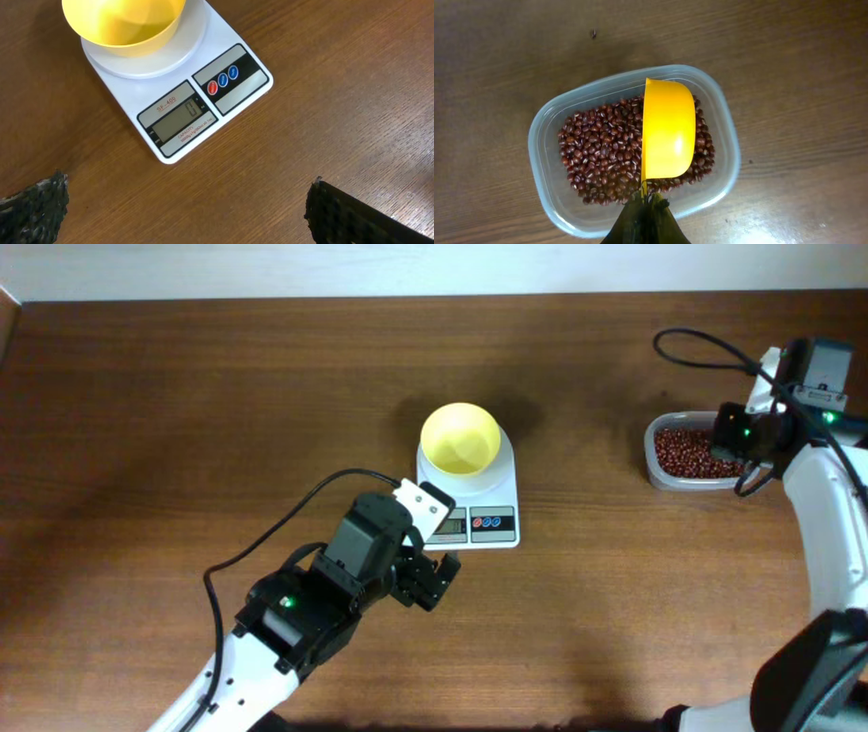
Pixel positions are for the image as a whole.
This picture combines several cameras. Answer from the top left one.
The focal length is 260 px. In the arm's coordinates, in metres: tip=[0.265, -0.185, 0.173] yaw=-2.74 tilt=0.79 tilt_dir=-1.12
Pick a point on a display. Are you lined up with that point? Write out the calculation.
Display: at (178, 115)
Spot straight below the gripper: (199, 190)
Error right in the image ≈ -0.021 m
Error up in the image ≈ 0.075 m
Image right, in the arm's axes = (cos(yaw), sin(yaw)) = (cos(-2.74), sin(-2.74)) = (-0.920, -0.391)
Image up, in the arm's axes = (-sin(yaw), cos(yaw)) = (0.391, -0.920)
Move = error right · image right + error up · image up = -0.021 · (-0.920, -0.391) + 0.075 · (0.391, -0.920) = (0.049, -0.061) m
Goal = tip + move = (0.265, -0.185) + (0.049, -0.061) = (0.314, -0.246) m
Length of the move = √(0.049² + (-0.061)²) = 0.078 m
Lined up (within 0.02 m)? 0.078 ≥ 0.02, so no
